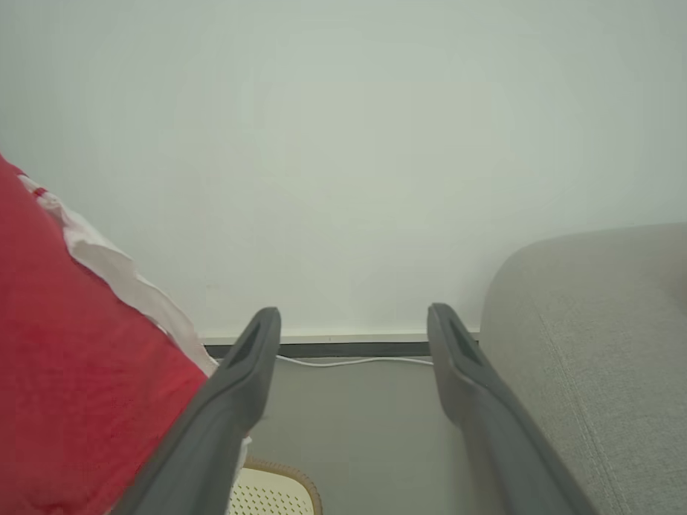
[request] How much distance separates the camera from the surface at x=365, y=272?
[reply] The depth of the surface at x=365, y=272 is 0.753m.
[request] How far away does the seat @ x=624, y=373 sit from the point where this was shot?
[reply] In this image, the depth of the seat @ x=624, y=373 is roughly 0.268m.
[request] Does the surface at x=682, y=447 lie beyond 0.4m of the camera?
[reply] no
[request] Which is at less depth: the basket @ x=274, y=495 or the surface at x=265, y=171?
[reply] Comparing how far the basket @ x=274, y=495 and the surface at x=265, y=171 are from the camera, the nearer is the basket @ x=274, y=495.
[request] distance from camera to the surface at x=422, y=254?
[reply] Looking through the camera, the surface at x=422, y=254 is about 0.712m away.
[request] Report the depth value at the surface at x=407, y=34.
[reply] The range from the camera to the surface at x=407, y=34 is 0.539m.
